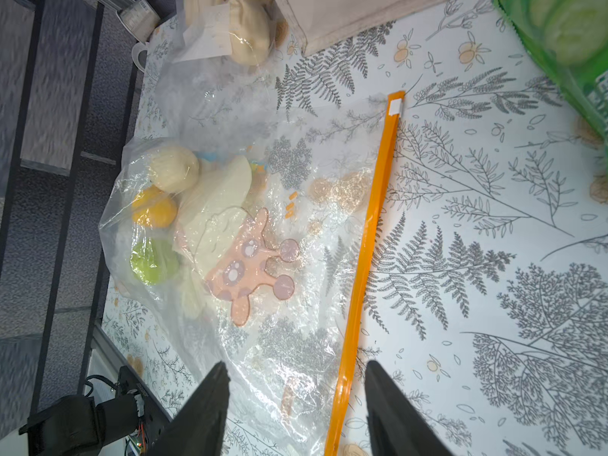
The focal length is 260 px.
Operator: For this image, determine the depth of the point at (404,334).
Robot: 8.9 in
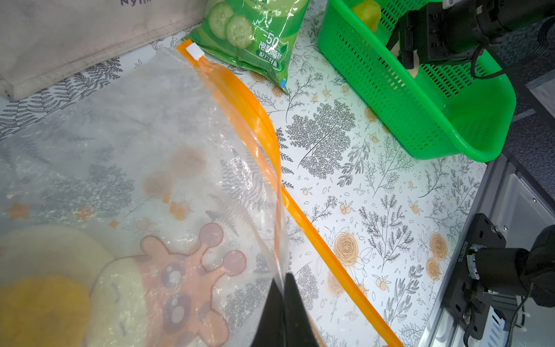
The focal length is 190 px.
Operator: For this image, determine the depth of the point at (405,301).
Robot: 11.0 in
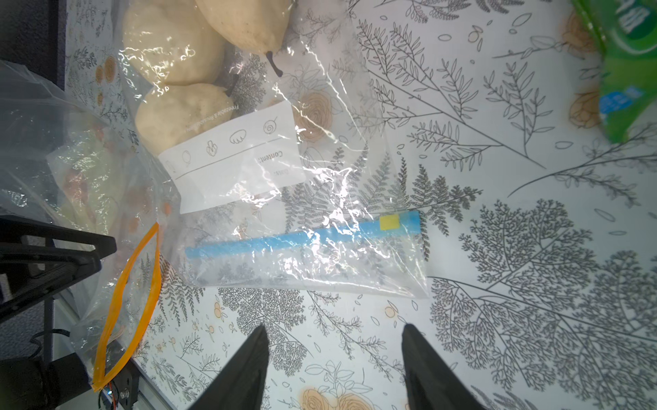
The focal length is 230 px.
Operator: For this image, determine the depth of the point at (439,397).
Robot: 2.5 in
